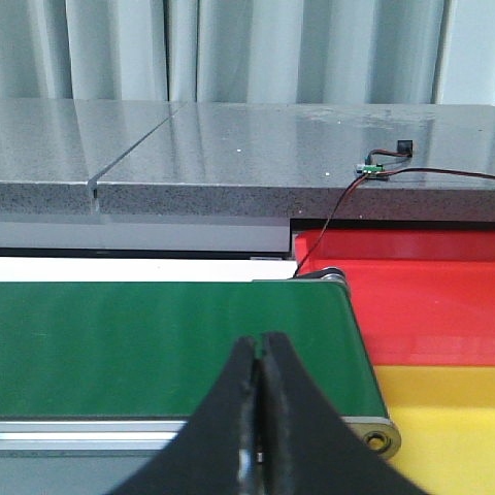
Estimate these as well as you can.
The remaining forward travel before the fingers are even with the green conveyor belt at <129, 345> is 19 cm.
Taken left-right from the claw, the green conveyor belt at <129, 345> is located 9 cm to the left.
